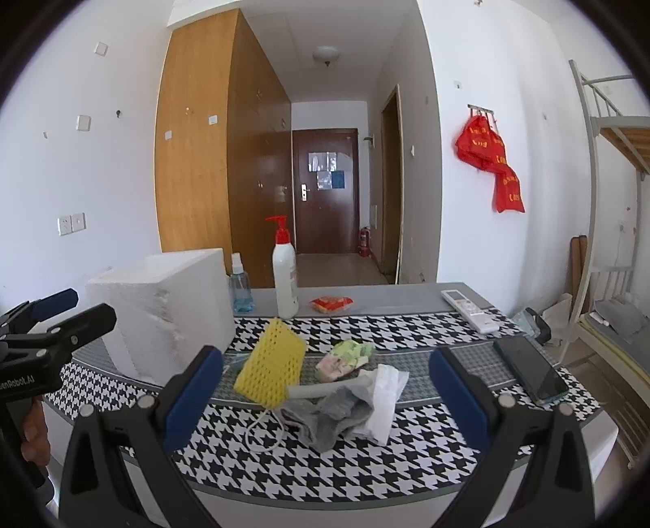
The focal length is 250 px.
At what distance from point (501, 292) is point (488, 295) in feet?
0.405

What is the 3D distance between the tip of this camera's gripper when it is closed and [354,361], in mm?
206

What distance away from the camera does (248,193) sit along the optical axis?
5.718ft

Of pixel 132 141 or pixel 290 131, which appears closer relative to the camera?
pixel 132 141

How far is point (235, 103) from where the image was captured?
1282mm

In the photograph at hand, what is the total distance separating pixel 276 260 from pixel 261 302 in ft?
0.520

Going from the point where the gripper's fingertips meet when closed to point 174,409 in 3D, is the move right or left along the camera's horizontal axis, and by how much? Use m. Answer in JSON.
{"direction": "left", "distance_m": 0.050}

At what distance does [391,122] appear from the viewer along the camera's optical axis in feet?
7.644

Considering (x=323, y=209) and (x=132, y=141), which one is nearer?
(x=132, y=141)

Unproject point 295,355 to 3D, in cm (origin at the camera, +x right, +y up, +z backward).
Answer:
(-3.8, -10.1, -30.7)

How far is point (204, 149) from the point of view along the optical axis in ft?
4.151

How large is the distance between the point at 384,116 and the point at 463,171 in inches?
65.34

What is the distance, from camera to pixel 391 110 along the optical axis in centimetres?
218.8

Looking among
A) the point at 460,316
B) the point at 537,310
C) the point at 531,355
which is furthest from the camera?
the point at 537,310

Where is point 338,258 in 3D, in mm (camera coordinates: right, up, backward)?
(195, 276, -3727)

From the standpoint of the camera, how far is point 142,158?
114.5 centimetres

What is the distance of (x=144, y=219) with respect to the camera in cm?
126.2

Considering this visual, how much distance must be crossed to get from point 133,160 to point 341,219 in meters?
3.112

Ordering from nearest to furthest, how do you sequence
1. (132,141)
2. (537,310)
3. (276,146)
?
(132,141) → (537,310) → (276,146)

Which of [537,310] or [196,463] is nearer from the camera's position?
[196,463]

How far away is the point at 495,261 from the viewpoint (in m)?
1.333

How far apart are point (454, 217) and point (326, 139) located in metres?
2.883

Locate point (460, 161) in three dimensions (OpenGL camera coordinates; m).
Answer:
(0.767, 0.657, -1.156)

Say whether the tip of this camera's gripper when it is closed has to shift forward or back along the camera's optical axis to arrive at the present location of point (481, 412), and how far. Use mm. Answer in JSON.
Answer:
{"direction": "back", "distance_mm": 70}

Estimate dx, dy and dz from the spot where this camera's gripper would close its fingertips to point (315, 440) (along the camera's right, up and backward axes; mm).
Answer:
(-11, -122, -75)

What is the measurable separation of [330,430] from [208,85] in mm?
1816

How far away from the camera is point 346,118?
3.301 m
